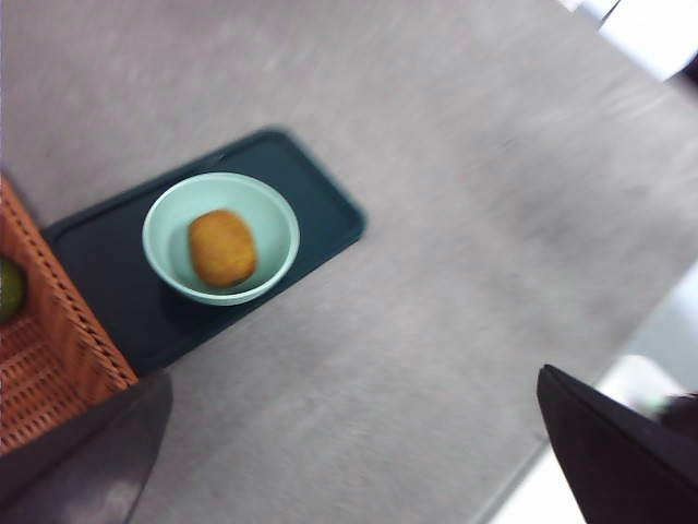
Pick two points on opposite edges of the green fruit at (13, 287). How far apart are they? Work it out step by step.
True size: about 4.0 cm
Edge pixels: (13, 262), (13, 317)
Apparent size = 317 - 262 = 55 px
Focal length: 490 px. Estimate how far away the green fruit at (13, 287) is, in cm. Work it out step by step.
Depth = focal length * true size / apparent size = 490 * 4.0 / 55 = 35.6 cm
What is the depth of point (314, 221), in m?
0.505
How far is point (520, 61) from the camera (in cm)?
72.1
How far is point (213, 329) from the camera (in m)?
0.428
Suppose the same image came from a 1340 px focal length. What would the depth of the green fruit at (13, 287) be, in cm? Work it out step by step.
Depth = focal length * true size / apparent size = 1340 * 4.0 / 55 = 97.5 cm
